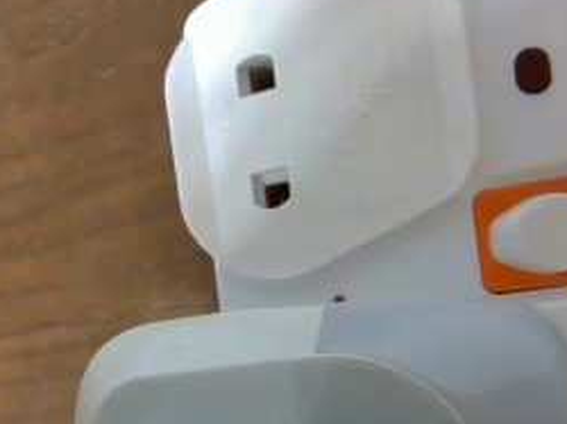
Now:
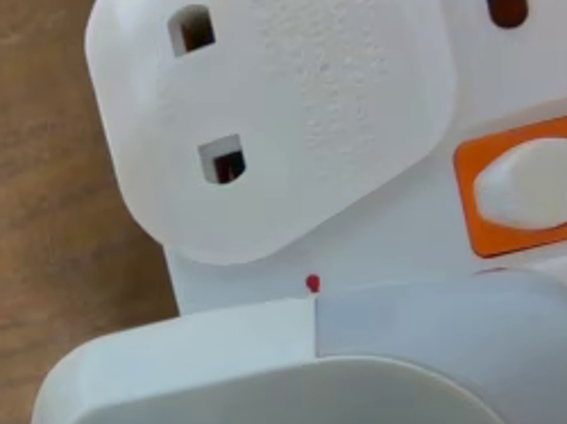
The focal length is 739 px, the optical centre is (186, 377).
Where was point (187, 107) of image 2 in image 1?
[244, 141]
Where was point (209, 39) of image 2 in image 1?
[271, 84]
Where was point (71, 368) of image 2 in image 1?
[117, 347]
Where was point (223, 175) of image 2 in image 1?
[271, 201]
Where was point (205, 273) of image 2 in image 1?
[248, 285]
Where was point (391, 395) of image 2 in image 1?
[372, 390]
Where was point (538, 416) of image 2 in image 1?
[498, 421]
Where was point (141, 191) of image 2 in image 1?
[199, 210]
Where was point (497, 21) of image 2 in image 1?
[522, 87]
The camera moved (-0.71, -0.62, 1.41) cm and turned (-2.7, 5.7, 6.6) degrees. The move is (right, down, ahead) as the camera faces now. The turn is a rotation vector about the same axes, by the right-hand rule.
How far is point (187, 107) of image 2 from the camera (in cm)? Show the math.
Same point in image 1: (244, 141)
Lens distortion: small
With the camera's turn undone = (244, 141) rotated by (2.7, -5.7, -6.6) degrees = (141, 101)
Shift in x = 141 − 187 = -46 px
Pixels from centre = 141 − 186 = -45 px
Depth = (focal length × move right − pixels from centre × move ahead) ÷ shift = (739 × (-0.71) − (-45) × 1.41) ÷ (-46) = (-524.69 − (-63.45)) ÷ (-46) = -461.24 ÷ (-46) = 10.0 cm
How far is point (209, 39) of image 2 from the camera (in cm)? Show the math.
Same point in image 1: (271, 84)
Lens distortion: small
With the camera's turn undone = (271, 84) rotated by (2.7, -5.7, -6.6) degrees = (161, 41)
Shift in x = 161 − 209 = -48 px
Pixels from centre = 161 − 186 = -25 px
Depth = (focal length × move right − pixels from centre × move ahead) ÷ shift = (739 × (-0.71) − (-25) × 1.41) ÷ (-48) = (-524.69 − (-35.25)) ÷ (-48) = -489.44 ÷ (-48) = 10.2 cm
